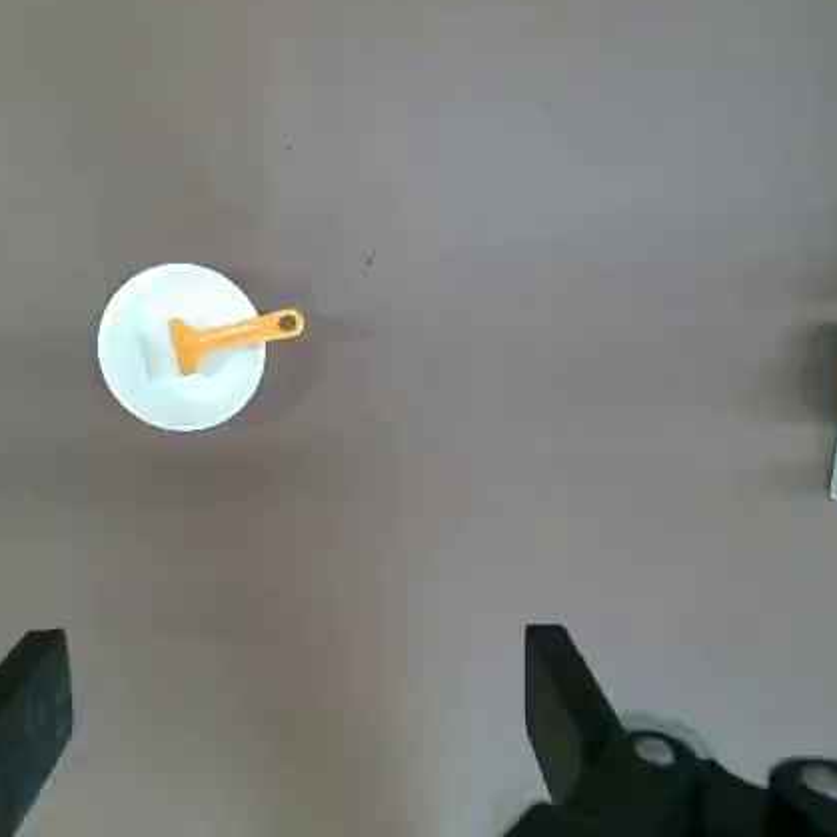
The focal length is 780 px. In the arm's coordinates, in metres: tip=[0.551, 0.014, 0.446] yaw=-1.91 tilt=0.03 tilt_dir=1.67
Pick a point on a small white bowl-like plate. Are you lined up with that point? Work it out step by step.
Small white bowl-like plate: at (146, 382)
Spot straight below the gripper: (354, 357)
Gap right in the picture ~ -0.153 m
Gap up in the picture ~ -0.015 m
Picture right, in the arm's axes = (cos(yaw), sin(yaw)) = (cos(-1.91), sin(-1.91)) = (-0.333, -0.943)
Picture up, in the arm's axes = (-sin(yaw), cos(yaw)) = (0.943, -0.333)
Move = gap right * picture right + gap up * picture up = -0.153 * (-0.333, -0.943) + (-0.015) * (0.943, -0.333) = (0.037, 0.149) m
Target = tip + move = (0.551, 0.014) + (0.037, 0.149) = (0.588, 0.163) m
Distance to move = sqrt(0.037**2 + 0.149**2) = 0.154 m
Lined up (within 0.02 m)? 0.154 >= 0.02, so no
